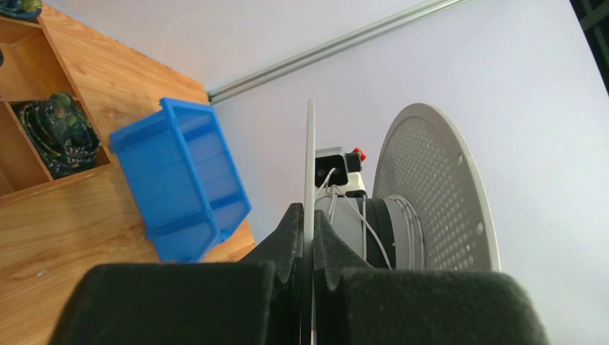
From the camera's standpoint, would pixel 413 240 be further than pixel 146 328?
Yes

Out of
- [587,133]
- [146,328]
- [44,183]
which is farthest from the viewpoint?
[587,133]

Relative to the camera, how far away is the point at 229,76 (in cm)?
85.1

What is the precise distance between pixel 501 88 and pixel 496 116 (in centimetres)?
7.3

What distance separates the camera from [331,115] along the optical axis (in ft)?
2.841

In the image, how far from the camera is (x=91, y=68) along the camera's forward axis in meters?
0.466

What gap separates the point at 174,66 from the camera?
69.8 cm

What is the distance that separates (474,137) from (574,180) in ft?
0.868

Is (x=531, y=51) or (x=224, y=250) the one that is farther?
(x=531, y=51)

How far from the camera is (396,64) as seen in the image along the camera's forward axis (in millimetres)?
837

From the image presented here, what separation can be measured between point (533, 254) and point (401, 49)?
2.087 ft

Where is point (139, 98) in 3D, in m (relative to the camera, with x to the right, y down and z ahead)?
(-0.307, -0.138, 0.555)

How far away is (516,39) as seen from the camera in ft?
2.583

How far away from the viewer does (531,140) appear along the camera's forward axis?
78.6 centimetres

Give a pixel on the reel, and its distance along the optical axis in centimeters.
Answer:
[439,195], 14.7 centimeters

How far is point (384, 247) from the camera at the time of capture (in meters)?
0.170

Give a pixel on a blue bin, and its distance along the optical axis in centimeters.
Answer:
(179,180), 44.0 centimeters

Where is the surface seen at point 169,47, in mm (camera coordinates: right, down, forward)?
(-286, -261, 625)

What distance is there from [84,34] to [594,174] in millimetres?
1119
